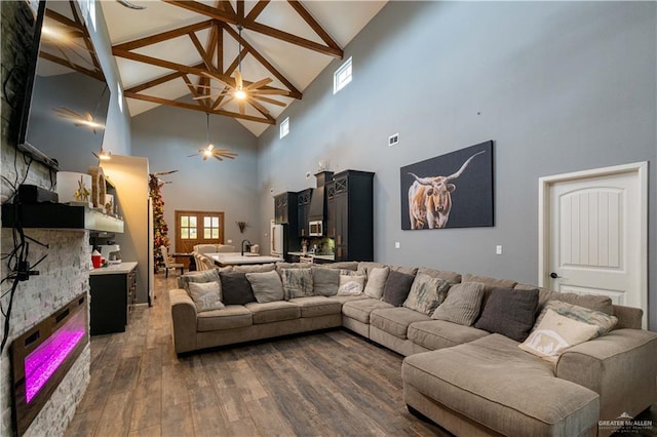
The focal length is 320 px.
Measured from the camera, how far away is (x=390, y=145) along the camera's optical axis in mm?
5820

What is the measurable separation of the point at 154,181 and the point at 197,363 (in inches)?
261

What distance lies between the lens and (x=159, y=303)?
6.17 meters

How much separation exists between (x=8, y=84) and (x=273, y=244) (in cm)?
891

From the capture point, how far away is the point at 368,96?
6461 millimetres

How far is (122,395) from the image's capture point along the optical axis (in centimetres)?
267

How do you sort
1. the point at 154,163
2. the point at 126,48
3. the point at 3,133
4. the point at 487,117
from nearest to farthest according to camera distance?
the point at 3,133
the point at 487,117
the point at 126,48
the point at 154,163

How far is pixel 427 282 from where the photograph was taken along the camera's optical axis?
12.4 ft

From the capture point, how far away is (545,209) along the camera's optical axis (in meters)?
3.48

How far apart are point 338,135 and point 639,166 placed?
18.3ft

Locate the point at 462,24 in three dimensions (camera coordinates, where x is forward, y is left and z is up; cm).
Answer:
(445, -189, 274)

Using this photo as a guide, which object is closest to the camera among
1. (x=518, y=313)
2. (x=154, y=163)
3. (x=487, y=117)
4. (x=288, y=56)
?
(x=518, y=313)

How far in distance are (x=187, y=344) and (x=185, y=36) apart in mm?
7652

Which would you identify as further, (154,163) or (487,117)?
(154,163)

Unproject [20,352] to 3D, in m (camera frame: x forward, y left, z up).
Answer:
(1.62, 1.58, -0.69)

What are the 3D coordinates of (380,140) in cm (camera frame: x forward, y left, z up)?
(610, -100, 151)

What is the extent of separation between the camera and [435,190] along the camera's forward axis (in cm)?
480

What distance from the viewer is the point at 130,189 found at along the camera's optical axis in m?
5.82

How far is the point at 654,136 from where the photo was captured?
268 cm

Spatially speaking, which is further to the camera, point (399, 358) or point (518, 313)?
point (399, 358)

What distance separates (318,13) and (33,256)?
22.1 ft

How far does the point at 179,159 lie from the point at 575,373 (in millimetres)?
12317

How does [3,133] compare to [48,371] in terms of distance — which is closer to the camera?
[3,133]
